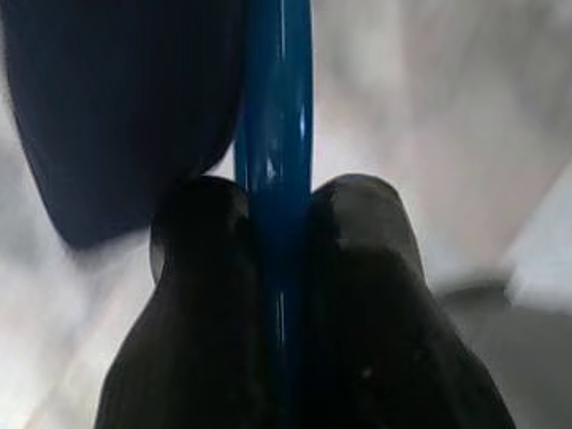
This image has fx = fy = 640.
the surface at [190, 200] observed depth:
3.4 in
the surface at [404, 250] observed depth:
3.1 in
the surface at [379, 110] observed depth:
23.3 in
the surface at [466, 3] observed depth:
23.1 in
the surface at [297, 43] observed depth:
3.4 in
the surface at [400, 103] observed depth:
23.2 in
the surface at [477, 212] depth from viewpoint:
23.4 in
